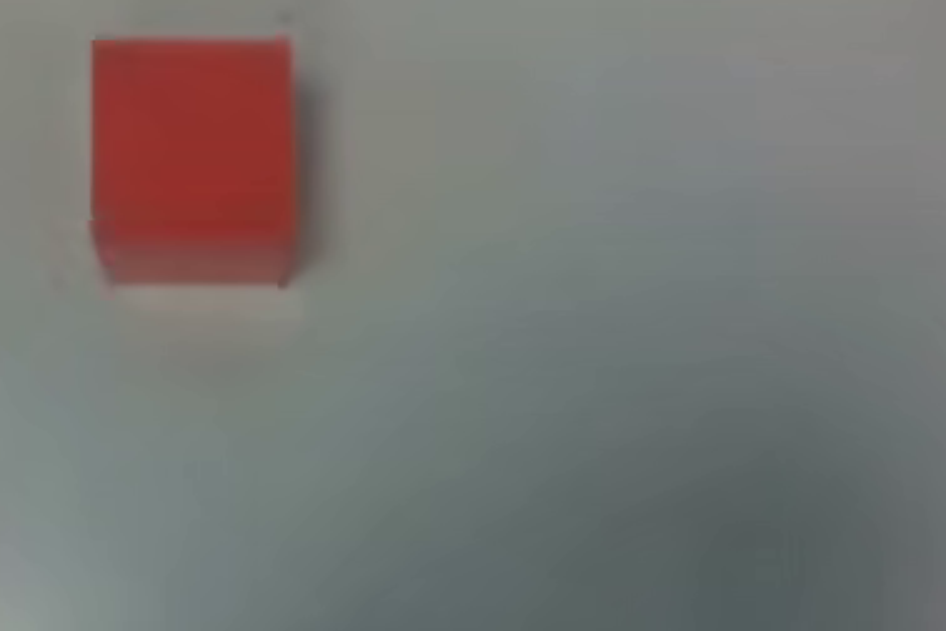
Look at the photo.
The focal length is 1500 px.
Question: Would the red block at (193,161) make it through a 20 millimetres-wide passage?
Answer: No

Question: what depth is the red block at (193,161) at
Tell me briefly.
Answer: Measured from the camera, the red block at (193,161) is 11 inches away.

